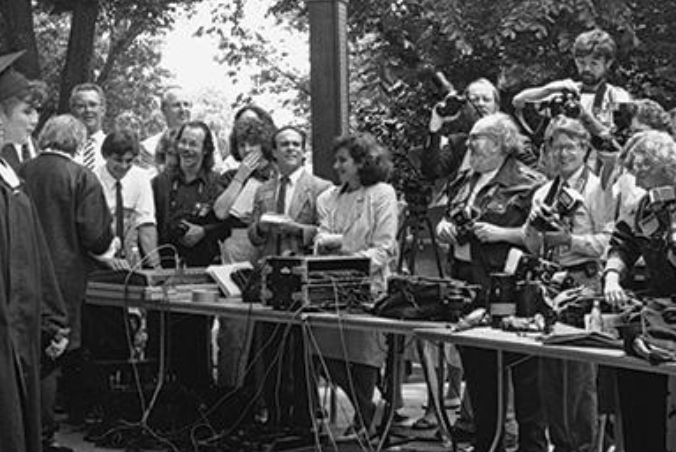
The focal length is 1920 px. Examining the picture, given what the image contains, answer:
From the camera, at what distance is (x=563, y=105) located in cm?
1004

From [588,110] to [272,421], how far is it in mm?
2926

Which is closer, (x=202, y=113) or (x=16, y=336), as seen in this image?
(x=16, y=336)

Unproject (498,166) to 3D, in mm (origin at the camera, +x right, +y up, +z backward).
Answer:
(843, 311, -10078)

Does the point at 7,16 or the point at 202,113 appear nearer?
the point at 202,113

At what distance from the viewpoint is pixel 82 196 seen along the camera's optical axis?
10.6 m

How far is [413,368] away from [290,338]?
3.96m

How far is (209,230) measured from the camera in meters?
12.1

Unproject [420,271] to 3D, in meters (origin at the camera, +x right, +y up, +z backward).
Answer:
(0.66, -0.36, -15.18)

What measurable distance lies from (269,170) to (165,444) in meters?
1.89

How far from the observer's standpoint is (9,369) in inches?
263

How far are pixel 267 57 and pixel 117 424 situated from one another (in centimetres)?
1626

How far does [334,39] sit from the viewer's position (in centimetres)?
1270

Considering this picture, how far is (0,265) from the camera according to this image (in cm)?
672

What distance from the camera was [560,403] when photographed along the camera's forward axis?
9635 mm

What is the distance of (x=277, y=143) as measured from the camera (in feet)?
38.2

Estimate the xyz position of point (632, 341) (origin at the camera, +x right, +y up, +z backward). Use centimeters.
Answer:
(124, -49, -804)

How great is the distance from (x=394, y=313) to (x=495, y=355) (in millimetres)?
573

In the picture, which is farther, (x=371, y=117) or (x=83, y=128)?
(x=371, y=117)

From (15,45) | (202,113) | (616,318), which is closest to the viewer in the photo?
(616,318)

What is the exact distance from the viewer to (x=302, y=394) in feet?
37.2

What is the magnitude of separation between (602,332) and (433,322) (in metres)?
1.37

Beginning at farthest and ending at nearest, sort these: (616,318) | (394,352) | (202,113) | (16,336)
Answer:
(202,113) > (394,352) > (616,318) > (16,336)
